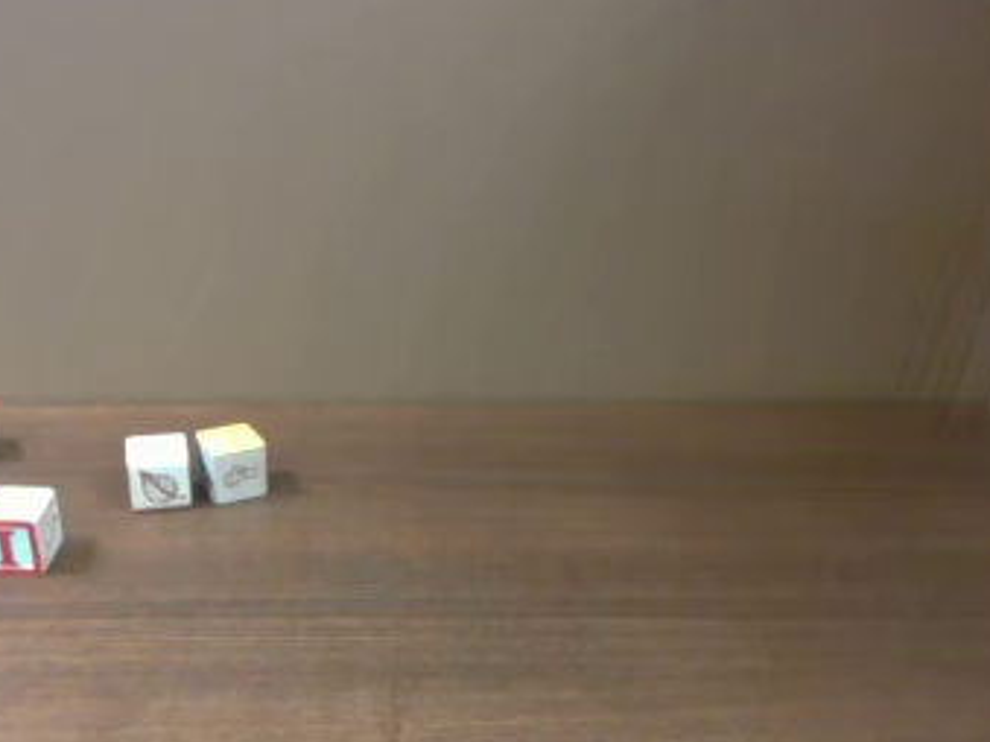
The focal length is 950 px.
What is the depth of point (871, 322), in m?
0.658
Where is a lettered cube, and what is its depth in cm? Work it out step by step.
Position in the image: (18, 538)
Endpoints: (17, 486), (17, 574)
Size in pixels = 574 − 486 = 88 px
Actual size ≈ 4.0 cm
Distance from the camera = focal length × actual size ÷ size in pixels = 950 × 4.0 ÷ 88 = 43.2 cm
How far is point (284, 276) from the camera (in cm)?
58.9
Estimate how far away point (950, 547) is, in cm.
50.5
